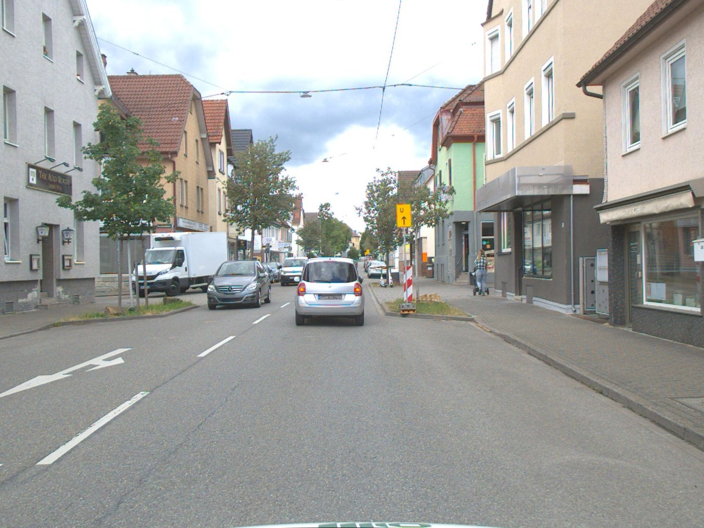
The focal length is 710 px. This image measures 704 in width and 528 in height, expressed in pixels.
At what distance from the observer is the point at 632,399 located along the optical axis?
309 inches

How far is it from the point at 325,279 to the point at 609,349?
6.79 metres

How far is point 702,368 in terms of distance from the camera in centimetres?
922

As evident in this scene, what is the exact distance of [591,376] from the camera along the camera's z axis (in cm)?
922

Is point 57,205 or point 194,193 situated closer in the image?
point 57,205

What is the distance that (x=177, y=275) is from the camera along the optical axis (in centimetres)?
3346

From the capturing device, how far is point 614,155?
15.0 m

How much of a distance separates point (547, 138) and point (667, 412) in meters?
14.2

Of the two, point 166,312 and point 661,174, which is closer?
point 661,174

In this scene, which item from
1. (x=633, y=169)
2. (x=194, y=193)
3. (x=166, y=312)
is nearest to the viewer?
(x=633, y=169)

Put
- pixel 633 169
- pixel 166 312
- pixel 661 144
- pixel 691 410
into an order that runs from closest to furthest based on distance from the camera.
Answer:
pixel 691 410
pixel 661 144
pixel 633 169
pixel 166 312

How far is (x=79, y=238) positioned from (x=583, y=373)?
21816 millimetres

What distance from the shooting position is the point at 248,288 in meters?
24.2

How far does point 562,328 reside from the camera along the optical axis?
1486 cm

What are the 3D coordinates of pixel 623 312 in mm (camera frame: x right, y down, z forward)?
(5766, 984, 15210)

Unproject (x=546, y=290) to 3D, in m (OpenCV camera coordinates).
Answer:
(5.55, 0.72, 20.40)

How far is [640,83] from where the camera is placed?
44.7 ft

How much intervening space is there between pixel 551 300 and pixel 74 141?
58.6ft

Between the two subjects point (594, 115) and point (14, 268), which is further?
point (14, 268)

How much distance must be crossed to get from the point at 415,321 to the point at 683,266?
20.2ft

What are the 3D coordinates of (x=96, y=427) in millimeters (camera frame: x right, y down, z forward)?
(-2310, 1406, 6385)

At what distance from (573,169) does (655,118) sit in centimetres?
555

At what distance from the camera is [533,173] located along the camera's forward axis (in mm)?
18368
